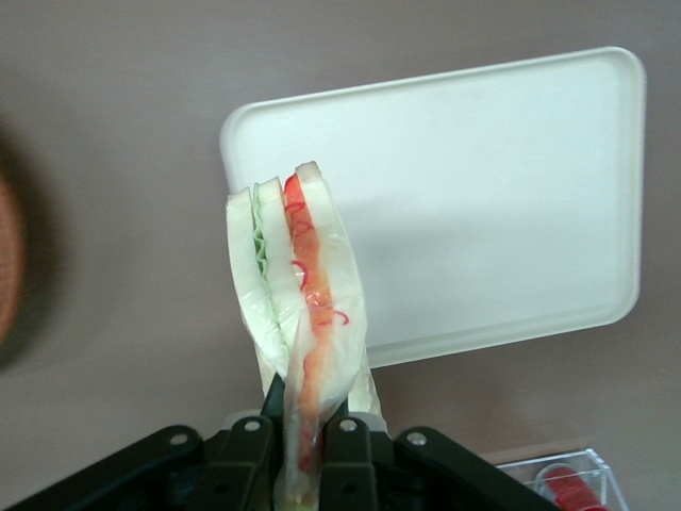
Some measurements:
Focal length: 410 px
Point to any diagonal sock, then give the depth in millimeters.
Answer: This photo doesn't show any diagonal sock.
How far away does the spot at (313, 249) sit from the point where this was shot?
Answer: 157 mm.
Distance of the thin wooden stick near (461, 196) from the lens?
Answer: I don't see the thin wooden stick anywhere in the frame.
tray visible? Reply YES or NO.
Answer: YES
